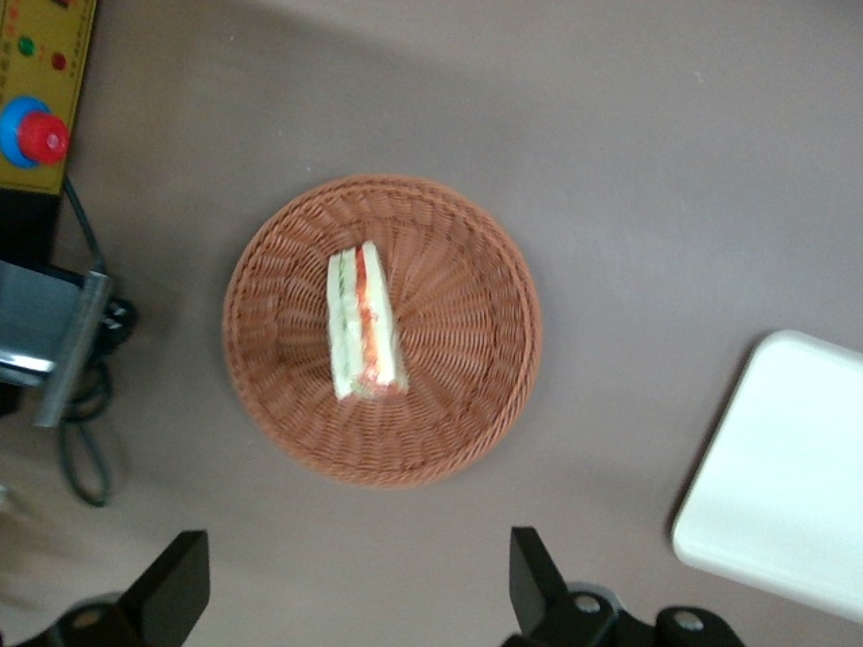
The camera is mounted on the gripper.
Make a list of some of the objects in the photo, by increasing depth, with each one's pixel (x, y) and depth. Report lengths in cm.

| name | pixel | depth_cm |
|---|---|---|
| wrapped sandwich | [367, 363] | 41.7 |
| brown wicker basket | [464, 297] | 51.9 |
| white plastic tray | [774, 503] | 56.6 |

